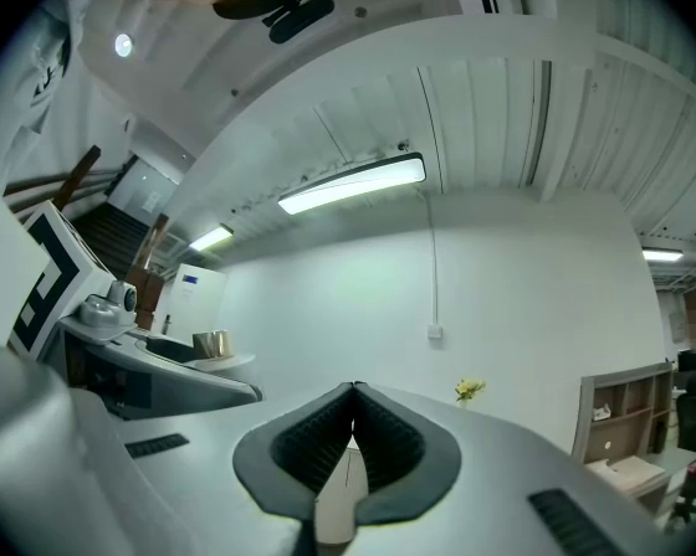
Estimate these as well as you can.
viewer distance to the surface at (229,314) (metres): 2.3
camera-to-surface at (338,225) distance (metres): 2.0
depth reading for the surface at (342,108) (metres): 1.0
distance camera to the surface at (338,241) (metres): 1.9
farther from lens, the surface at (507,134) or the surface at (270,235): surface at (270,235)
